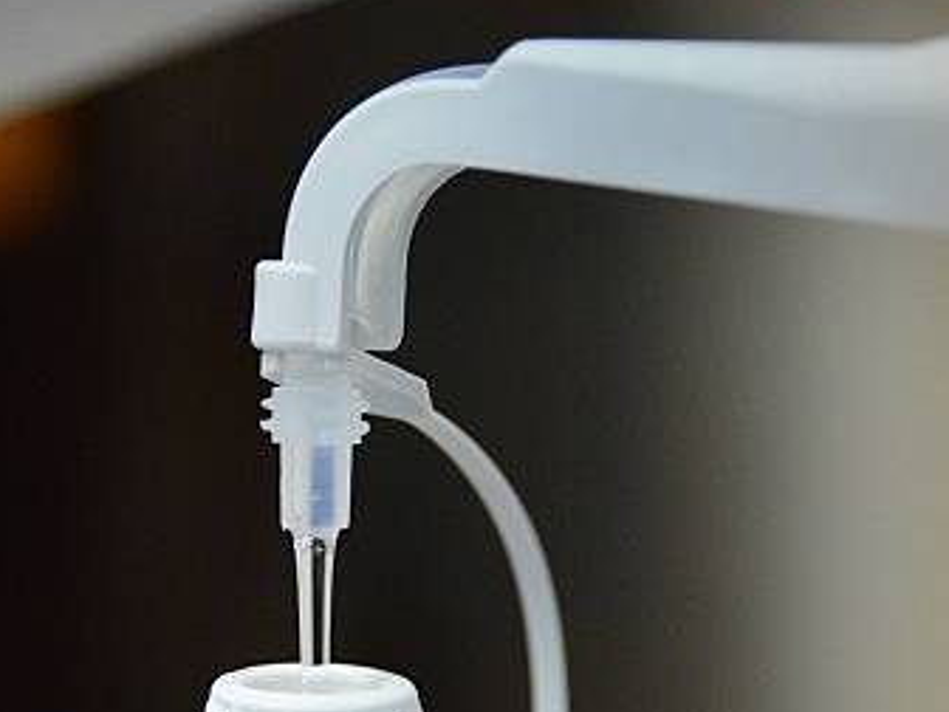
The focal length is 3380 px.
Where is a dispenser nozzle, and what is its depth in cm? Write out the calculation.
Location: (314, 478)
Edges: (312, 357), (317, 662)
Size in the image = sqrt((317 - 312)**2 + (662 - 357)**2) = 305 px
Actual size ~ 4.1 cm
Distance from the camera = focal length * actual size / size in the image = 3380 * 4.1 / 305 = 45.4 cm
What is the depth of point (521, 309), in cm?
51.7
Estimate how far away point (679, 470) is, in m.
0.509
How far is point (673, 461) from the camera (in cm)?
50.9
